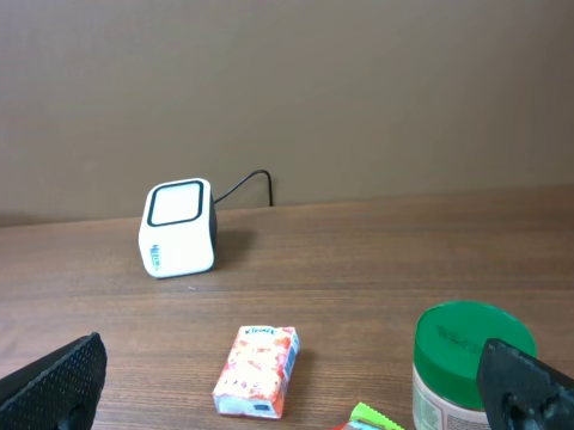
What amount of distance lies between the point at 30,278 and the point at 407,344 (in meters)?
0.511

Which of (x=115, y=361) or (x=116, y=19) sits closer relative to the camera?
(x=115, y=361)

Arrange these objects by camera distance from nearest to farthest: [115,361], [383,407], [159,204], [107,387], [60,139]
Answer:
[383,407] → [107,387] → [115,361] → [159,204] → [60,139]

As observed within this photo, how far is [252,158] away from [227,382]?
0.392 m

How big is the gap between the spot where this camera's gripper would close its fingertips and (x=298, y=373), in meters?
0.254

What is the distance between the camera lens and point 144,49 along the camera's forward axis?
0.564 meters

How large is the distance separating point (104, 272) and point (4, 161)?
0.345m

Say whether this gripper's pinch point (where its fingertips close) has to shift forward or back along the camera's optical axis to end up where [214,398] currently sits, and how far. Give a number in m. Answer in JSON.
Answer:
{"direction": "forward", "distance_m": 0.198}

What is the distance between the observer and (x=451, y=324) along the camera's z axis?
23.0 centimetres

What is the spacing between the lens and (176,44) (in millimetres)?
555

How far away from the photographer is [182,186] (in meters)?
0.541

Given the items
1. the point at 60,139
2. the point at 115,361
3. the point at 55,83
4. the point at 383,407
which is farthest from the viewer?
the point at 60,139

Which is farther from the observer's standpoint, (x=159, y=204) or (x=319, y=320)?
(x=159, y=204)

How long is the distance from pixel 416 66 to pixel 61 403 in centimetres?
55.4

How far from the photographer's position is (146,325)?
416 mm

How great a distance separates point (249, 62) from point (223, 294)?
0.327 m

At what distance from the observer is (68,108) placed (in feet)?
2.043

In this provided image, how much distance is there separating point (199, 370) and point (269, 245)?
218 mm

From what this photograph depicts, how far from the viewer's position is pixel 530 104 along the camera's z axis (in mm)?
527

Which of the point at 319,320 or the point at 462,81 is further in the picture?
the point at 462,81

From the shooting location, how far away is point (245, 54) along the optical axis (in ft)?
1.798

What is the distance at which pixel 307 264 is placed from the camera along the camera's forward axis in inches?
18.80

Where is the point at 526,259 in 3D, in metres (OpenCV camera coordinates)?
(0.265, 0.050, 0.422)

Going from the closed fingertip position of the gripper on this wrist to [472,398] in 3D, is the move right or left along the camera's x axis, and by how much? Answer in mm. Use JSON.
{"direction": "right", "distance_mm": 95}

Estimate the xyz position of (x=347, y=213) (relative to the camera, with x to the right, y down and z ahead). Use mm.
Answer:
(92, -3, 588)

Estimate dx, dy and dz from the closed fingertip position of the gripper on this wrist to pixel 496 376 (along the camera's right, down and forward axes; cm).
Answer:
(4.6, 0.2, -0.9)

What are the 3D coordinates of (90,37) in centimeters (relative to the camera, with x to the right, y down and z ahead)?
(-28.8, -26.0, 56.6)
